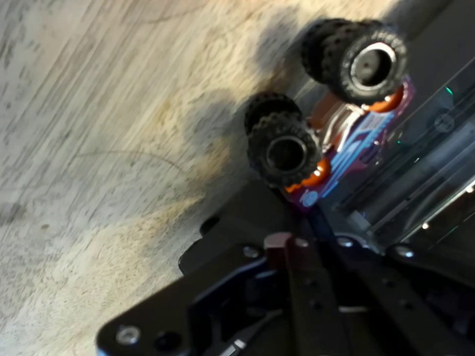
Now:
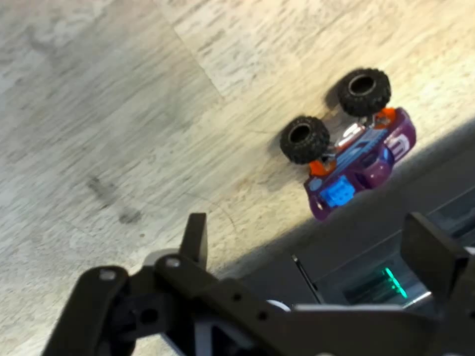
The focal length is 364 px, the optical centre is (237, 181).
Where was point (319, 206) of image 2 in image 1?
moved
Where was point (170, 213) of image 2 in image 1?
[69, 187]
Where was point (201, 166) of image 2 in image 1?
[79, 109]
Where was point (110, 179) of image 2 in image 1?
out of view
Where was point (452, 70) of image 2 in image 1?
out of view
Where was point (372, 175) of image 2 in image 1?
moved
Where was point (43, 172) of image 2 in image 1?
out of view
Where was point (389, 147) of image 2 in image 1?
moved
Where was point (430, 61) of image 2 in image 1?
out of view
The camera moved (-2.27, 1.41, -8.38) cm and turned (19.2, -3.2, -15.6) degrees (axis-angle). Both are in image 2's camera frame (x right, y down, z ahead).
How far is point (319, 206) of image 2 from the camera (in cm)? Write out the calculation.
Same point in image 1: it moved, so can't triangulate
Depth by eye ≈ 21.4 cm
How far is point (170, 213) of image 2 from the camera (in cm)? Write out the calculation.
Same point in image 1: (69, 187)
Lens distortion: small
Without the rotation = (69, 187) rotated by (-19.2, 3.2, 15.6) degrees = (74, 266)
Disparity in x = 74 - 170 = -96 px
Pixels from centre = 74 - 237 = -163 px
Depth = (focal length * move right - pixels from centre * move ahead) / disparity = (364 * (-2.27) - (-163) * (-8.38)) / (-96) = (-826.28 - 1365.94) / (-96) = -2192.22 / (-96) = 22.8 cm
